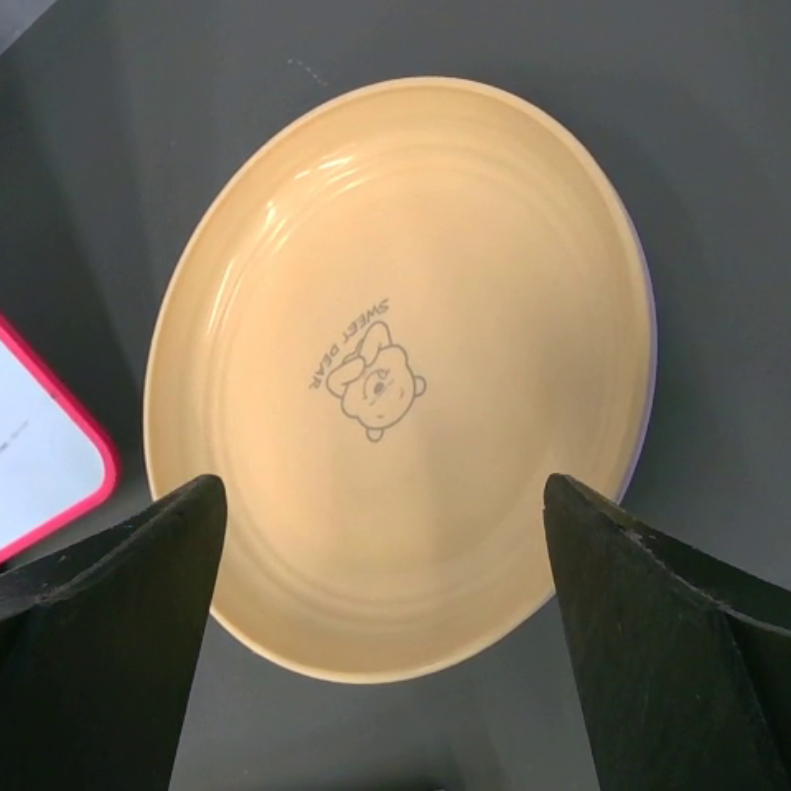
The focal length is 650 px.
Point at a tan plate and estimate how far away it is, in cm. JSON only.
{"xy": [397, 379], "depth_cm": 23.0}
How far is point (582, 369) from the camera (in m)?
0.193
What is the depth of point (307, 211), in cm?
25.4
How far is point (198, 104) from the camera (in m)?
0.321
